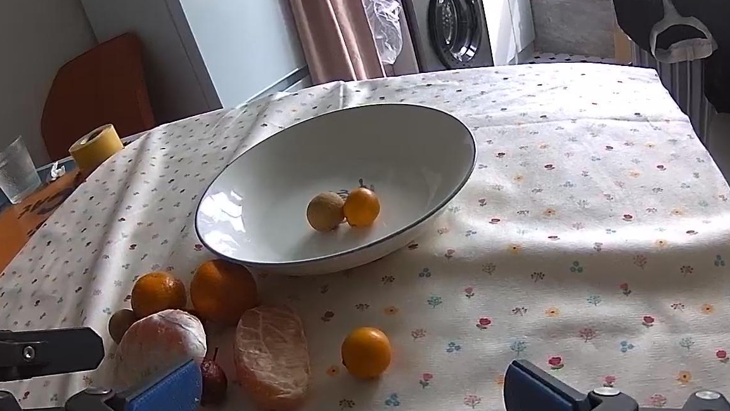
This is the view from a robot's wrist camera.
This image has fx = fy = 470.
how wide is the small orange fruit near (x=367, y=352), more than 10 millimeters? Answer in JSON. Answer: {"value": true}
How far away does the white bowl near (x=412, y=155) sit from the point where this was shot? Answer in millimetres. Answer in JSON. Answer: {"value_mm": 367}
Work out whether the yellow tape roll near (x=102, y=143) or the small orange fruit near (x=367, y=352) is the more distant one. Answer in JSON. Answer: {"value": "yellow tape roll"}
